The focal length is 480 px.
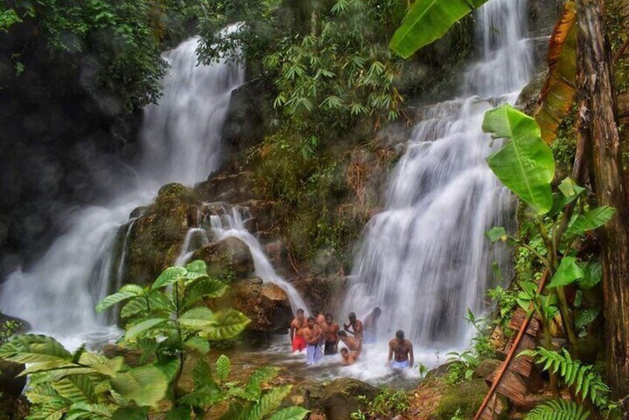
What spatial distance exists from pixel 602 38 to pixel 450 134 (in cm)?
687

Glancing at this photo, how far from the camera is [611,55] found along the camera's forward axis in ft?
8.71

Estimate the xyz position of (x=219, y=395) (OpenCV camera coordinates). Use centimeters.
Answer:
(-39, 77, 200)

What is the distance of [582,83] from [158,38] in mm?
16035

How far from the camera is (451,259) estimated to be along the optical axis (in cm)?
749

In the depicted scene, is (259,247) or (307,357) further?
(259,247)

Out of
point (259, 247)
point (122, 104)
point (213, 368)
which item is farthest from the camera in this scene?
point (122, 104)

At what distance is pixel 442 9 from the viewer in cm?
316

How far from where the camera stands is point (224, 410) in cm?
522

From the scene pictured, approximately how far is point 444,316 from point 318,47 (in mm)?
6477

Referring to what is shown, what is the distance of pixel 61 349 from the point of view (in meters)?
1.69

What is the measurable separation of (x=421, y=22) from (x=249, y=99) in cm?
1179

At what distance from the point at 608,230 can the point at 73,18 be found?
38.3 ft

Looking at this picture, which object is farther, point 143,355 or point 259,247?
point 259,247

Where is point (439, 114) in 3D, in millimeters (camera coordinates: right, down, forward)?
(2630, -1998, 10102)

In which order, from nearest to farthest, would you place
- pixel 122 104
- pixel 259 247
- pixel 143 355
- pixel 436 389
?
1. pixel 143 355
2. pixel 436 389
3. pixel 259 247
4. pixel 122 104

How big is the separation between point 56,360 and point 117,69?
505 inches

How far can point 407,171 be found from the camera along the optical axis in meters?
9.25

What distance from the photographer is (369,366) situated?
6.82m

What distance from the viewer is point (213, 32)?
1255 centimetres

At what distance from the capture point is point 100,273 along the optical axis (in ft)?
36.7

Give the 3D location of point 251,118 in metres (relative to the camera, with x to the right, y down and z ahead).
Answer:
(-1.87, -2.73, 14.36)

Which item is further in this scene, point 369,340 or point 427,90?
point 427,90
